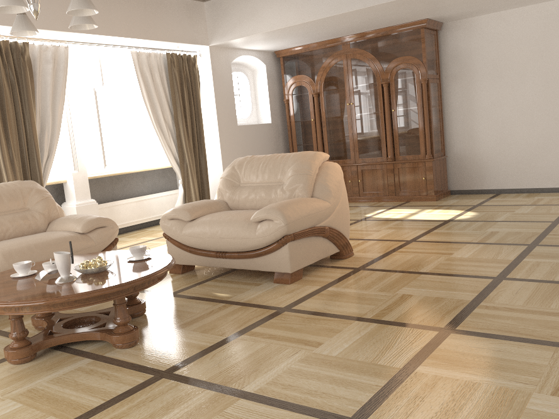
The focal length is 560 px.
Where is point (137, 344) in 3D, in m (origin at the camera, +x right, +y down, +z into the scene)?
(-0.78, 0.74, 3.04)

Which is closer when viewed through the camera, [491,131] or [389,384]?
[389,384]

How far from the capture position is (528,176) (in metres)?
7.20

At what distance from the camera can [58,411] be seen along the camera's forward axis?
233cm

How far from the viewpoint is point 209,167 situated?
761 centimetres

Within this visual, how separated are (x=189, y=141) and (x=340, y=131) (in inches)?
87.8

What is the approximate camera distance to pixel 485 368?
93.4 inches

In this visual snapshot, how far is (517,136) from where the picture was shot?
719 centimetres

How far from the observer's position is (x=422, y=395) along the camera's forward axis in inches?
86.2

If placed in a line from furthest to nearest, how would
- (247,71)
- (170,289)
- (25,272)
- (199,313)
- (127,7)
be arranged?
(247,71), (127,7), (170,289), (199,313), (25,272)

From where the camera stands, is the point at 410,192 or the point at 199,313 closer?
the point at 199,313

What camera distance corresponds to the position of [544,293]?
326 centimetres

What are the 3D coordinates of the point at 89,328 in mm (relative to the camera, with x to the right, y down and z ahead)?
(-1081, 674, 3140)

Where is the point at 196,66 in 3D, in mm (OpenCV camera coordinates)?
(-1083, -1859, 7209)

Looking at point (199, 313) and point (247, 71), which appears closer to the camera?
point (199, 313)

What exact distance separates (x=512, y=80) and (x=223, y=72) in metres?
3.71

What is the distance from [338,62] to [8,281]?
5818mm

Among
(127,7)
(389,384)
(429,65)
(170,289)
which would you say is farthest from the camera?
(429,65)

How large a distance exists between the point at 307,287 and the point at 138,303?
1142mm

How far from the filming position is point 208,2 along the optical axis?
715 centimetres

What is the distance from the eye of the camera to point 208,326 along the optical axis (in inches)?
127

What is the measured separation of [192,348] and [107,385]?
509mm

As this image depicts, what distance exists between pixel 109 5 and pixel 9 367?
4354 millimetres
